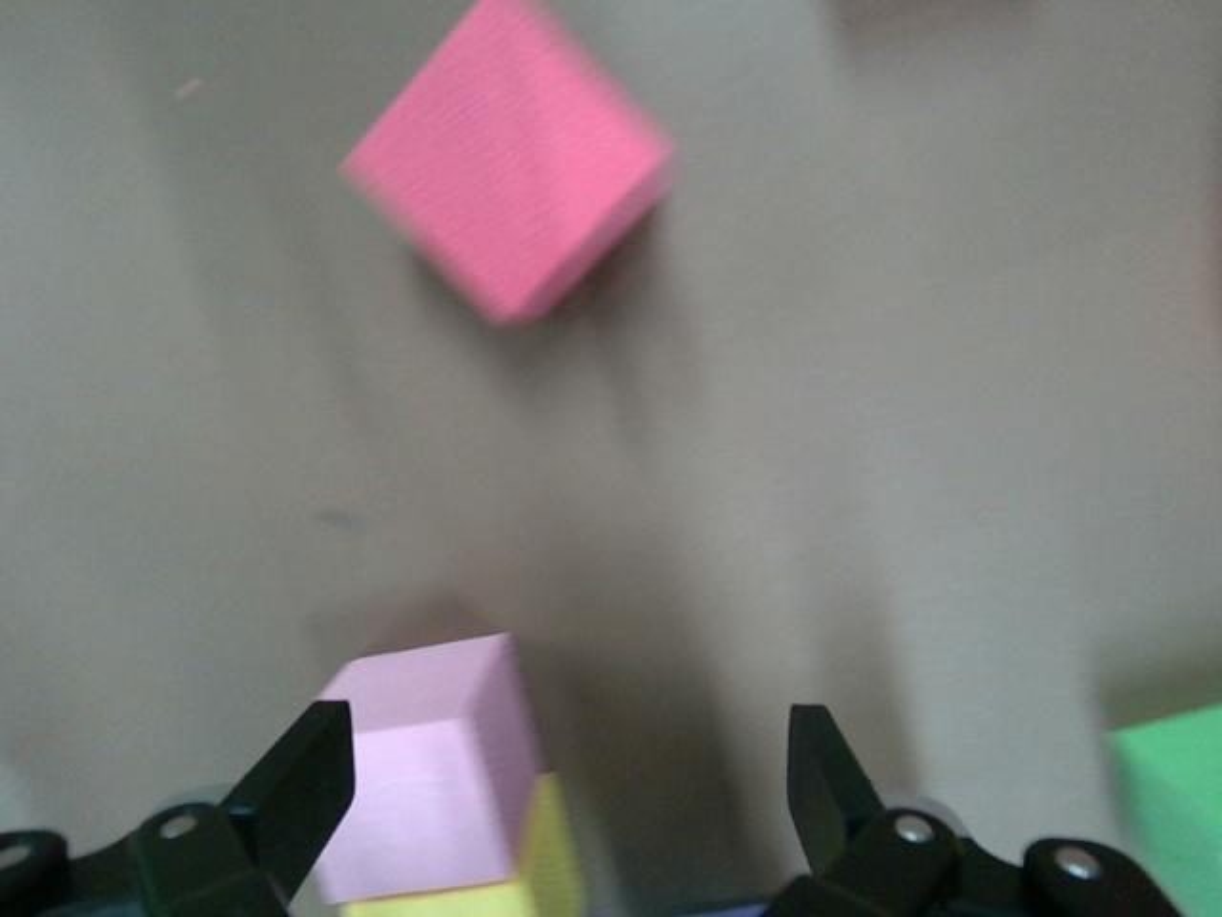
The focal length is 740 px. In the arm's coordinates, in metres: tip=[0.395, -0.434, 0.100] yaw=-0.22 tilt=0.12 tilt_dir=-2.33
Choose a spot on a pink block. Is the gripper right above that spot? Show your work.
Pink block: pixel (510, 161)
Going straight down, the gripper lands at: (607, 577)
Error right in the picture ≈ -0.019 m
Error up in the picture ≈ 0.133 m
Picture right, in the arm's axes = (cos(yaw), sin(yaw)) = (cos(-0.22), sin(-0.22)) = (0.976, -0.218)
Picture up, in the arm's axes = (-sin(yaw), cos(yaw)) = (0.218, 0.976)
Move = error right × picture right + error up × picture up = -0.019 × (0.976, -0.218) + 0.133 × (0.218, 0.976) = (0.010, 0.134) m
New position = tip + move = (0.395, -0.434) + (0.010, 0.134) = (0.405, -0.300) m
Distance to move = √(0.010² + 0.134²) = 0.134 m
Lined up (within 0.02 m)? 0.134 ≥ 0.02, so no
